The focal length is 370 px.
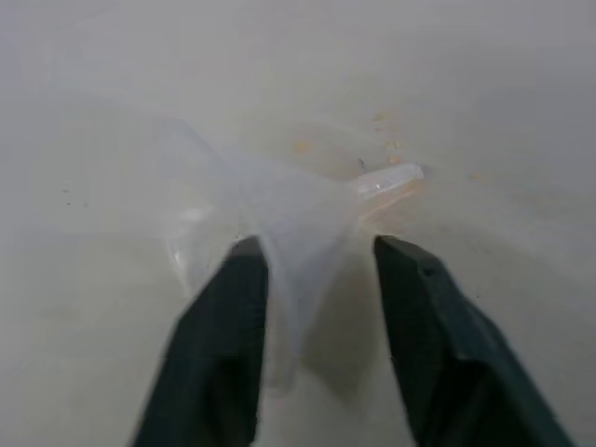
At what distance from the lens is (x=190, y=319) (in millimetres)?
70

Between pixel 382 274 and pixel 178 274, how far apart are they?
6.3 cm

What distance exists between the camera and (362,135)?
0.417ft

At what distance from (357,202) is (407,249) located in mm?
38

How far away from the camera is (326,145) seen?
12.7 centimetres

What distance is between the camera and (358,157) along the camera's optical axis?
0.407 feet

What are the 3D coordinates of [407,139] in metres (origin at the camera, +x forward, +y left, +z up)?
(0.124, -0.038, 0.029)

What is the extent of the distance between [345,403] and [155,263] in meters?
0.072

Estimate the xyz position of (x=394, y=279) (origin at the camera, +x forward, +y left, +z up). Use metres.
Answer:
(0.089, -0.024, -0.014)

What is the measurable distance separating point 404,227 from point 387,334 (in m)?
0.042

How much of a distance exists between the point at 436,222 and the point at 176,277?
82 millimetres

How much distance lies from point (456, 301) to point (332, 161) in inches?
2.71

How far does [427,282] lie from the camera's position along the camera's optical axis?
72 millimetres

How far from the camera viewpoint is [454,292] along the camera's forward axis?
0.230 feet

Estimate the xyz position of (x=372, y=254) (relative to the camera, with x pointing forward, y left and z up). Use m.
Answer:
(0.117, -0.024, -0.010)

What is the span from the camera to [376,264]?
0.102 m

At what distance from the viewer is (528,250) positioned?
10.4cm

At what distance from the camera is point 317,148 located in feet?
0.416
